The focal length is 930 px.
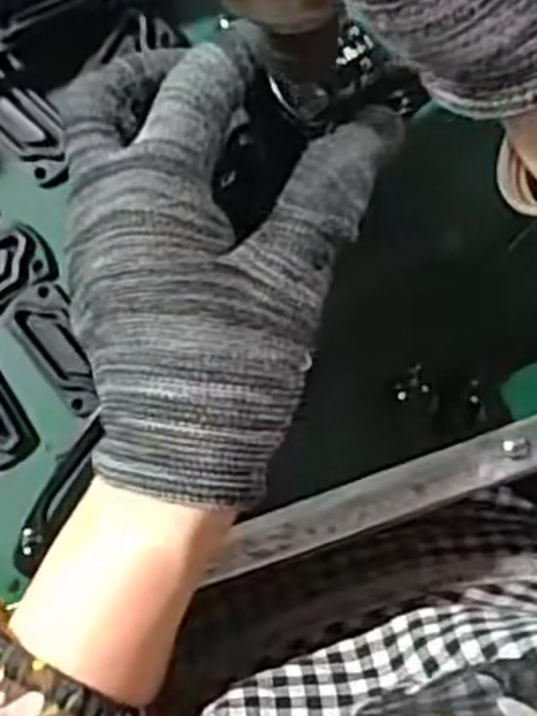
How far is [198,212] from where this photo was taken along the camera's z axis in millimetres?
258

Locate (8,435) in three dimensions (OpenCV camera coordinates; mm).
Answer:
(-93, 28, 329)

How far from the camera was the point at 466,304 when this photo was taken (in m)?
0.344

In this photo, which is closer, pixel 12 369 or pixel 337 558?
pixel 12 369

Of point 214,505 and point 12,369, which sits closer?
point 214,505

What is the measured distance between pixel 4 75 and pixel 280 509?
0.615ft

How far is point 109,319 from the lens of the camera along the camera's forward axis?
10.48 inches

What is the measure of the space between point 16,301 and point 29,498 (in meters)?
0.071

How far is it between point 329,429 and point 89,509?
0.101 metres

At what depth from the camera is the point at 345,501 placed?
0.335 meters

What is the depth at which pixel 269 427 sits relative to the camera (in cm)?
26.6

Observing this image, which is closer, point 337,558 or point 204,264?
point 204,264

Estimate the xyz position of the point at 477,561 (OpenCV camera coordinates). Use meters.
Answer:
(0.083, 0.082, 0.376)

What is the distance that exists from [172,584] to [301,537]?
8.0 centimetres

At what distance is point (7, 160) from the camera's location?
340 mm

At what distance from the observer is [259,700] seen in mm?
289

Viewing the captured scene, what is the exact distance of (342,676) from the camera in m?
0.301

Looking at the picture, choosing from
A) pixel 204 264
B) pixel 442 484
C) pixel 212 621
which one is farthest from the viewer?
pixel 212 621

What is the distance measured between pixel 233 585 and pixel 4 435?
125mm

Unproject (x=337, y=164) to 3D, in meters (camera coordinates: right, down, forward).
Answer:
(0.019, -0.054, 0.270)

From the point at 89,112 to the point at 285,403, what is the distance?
0.104m

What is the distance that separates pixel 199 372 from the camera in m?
0.256

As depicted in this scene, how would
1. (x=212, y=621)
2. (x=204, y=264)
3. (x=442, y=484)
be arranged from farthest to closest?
1. (x=212, y=621)
2. (x=442, y=484)
3. (x=204, y=264)
